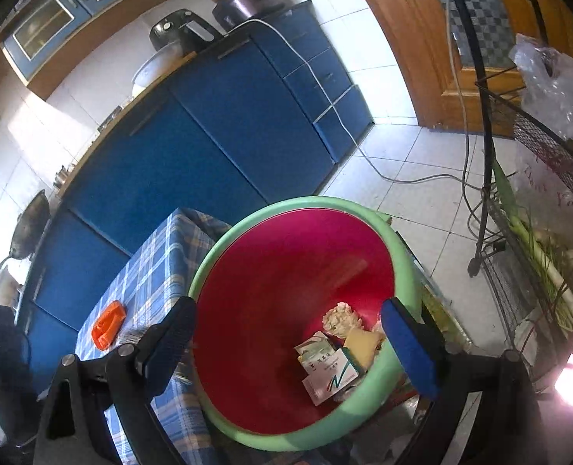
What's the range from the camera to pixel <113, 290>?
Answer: Approx. 403 mm
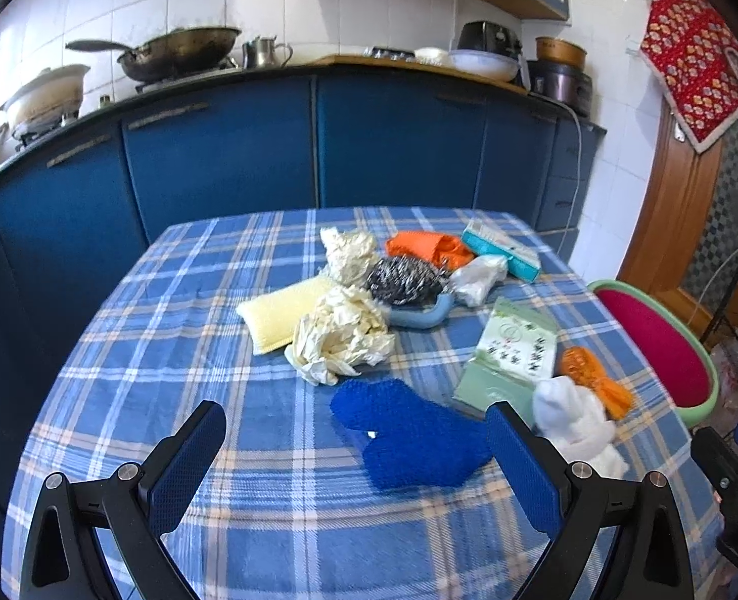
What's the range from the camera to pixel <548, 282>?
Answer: Approx. 306 mm
